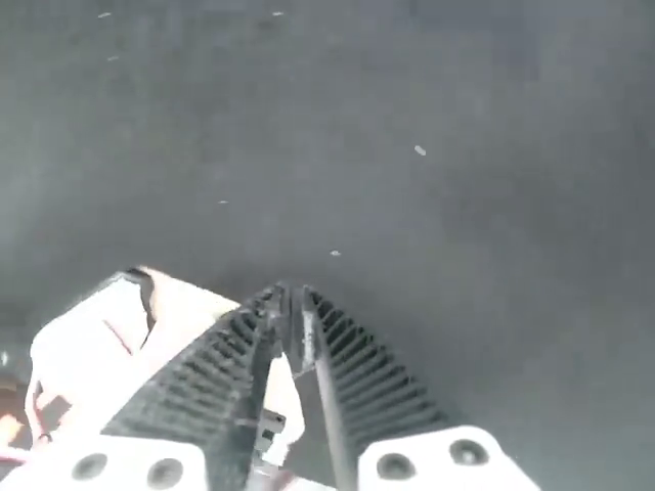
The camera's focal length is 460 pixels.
| 3D dist pixel (275, 403) to pixel (621, 321) (cm) | 17.5 |
| deeper of pixel (277, 132) and pixel (377, 402) | pixel (277, 132) |
| farther from viewpoint pixel (345, 407) vs pixel (621, 321) | pixel (621, 321) |
| pixel (277, 132) ↔ pixel (345, 407) distance (cm) | 12.7 |
